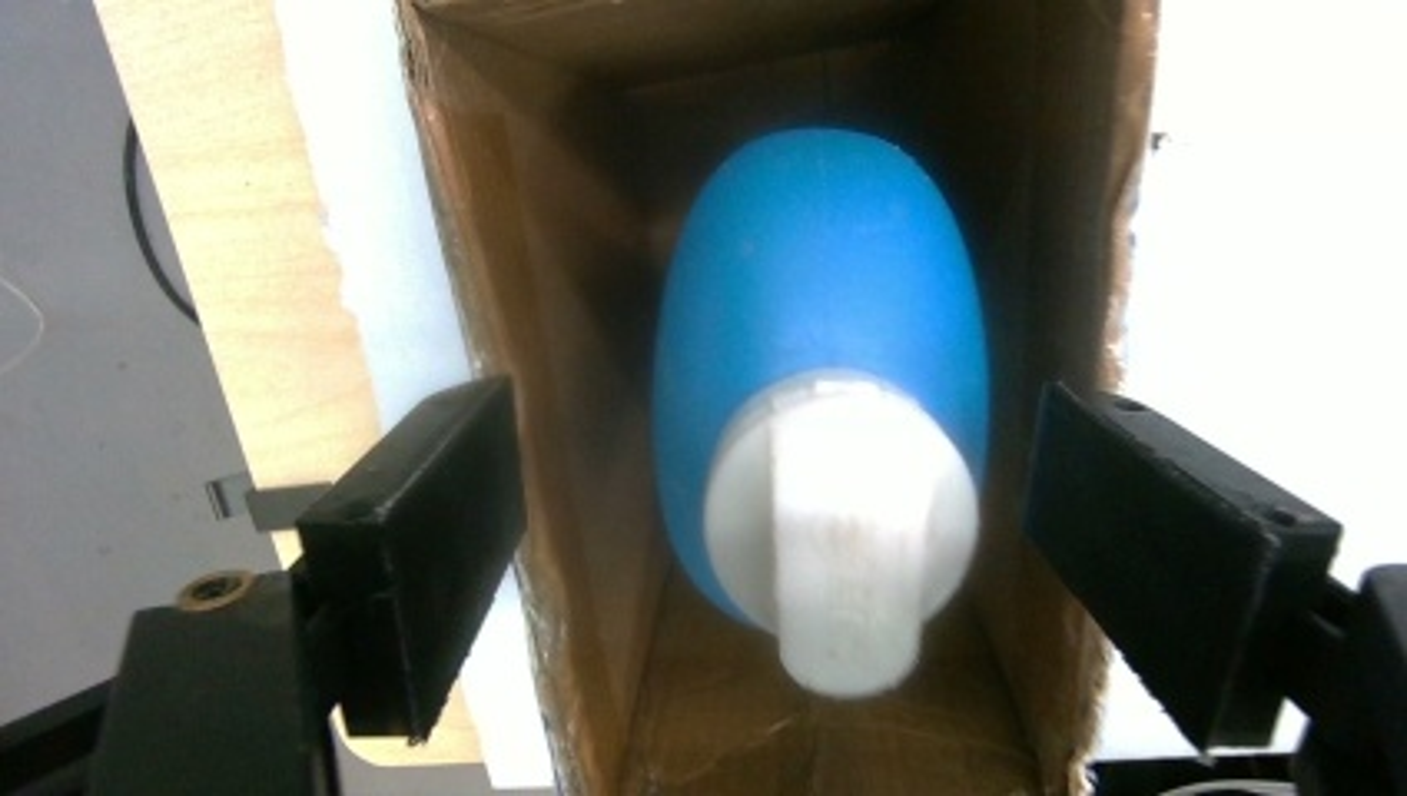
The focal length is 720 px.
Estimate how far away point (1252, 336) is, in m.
0.259
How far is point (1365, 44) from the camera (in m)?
0.231
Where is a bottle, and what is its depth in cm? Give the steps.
Position in the image: (824, 343)
Edge pixels: (821, 131), (821, 691)
Apparent size = 691 − 131 = 560 px
Physical size ≈ 7.0 cm
Distance from the camera = focal length × physical size ÷ apparent size = 720 × 7.0 ÷ 560 = 9.0 cm
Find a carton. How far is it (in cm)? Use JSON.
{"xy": [652, 101], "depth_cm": 25.1}
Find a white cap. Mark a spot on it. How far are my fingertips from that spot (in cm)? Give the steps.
Where the fingertips would meet: pixel (765, 446), depth ≈ 11.4 cm
White cap: pixel (841, 489), depth ≈ 7.5 cm
Ahead = object depth − fingertip depth = 7.5 − 11.4 = -3.9 cm
Right of the fingertips ≈ 0.5 cm
Down from the fingertips ≈ 0.2 cm
Total distance = √(ahead² + right² + down²) = √((-3.9)² + 0.5² + 0.2²) = 3.9 cm
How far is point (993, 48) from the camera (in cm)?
14.0
